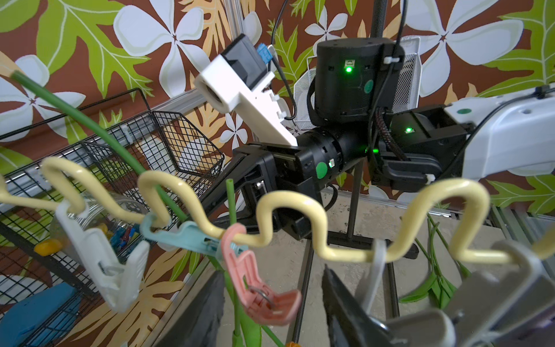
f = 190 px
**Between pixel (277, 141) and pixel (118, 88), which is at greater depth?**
pixel (118, 88)

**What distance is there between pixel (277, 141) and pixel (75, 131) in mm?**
326mm

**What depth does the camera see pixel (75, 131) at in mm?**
290mm

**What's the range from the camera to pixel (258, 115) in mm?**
153mm

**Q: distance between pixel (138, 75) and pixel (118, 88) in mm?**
45mm

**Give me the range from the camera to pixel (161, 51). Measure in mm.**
391mm

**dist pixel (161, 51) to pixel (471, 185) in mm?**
496mm

